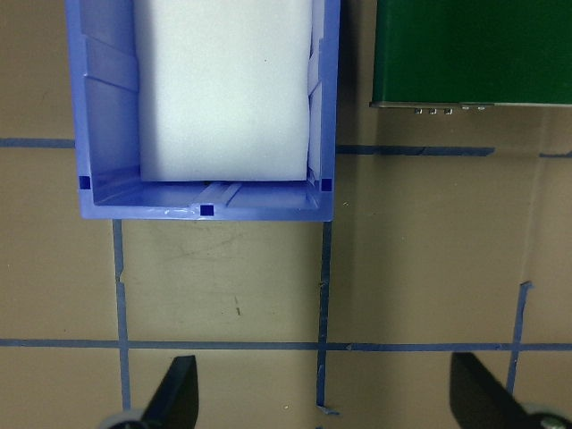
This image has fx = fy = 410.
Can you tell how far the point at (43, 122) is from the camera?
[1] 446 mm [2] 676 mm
1
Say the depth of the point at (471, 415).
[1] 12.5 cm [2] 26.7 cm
1
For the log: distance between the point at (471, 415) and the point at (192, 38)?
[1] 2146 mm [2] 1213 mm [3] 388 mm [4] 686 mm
3
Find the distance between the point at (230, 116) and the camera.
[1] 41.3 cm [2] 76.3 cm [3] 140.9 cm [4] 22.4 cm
1
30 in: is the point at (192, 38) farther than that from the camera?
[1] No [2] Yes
1
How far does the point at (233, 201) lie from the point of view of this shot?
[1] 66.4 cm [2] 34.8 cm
2
